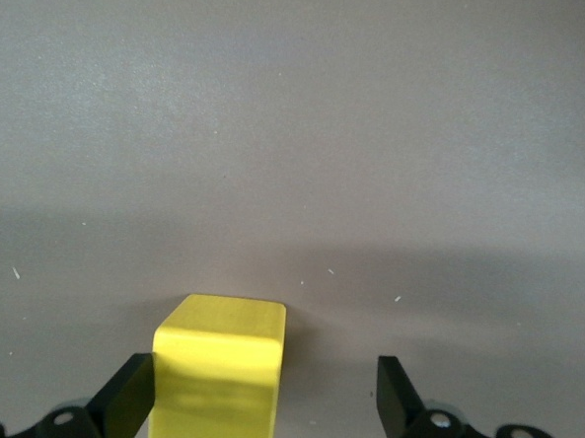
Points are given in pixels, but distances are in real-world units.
I want to know how far the spot at pixel column 402, row 156 is from the spot at pixel column 406, row 188. 0.6 in
distance the spot at pixel column 233, row 16 and the spot at pixel column 397, row 330 6.8 in
How far does the camera sit from the spot at pixel column 496, row 23? 7.0 in
Estimate depth: the spot at pixel column 406, row 188. 7.3 in
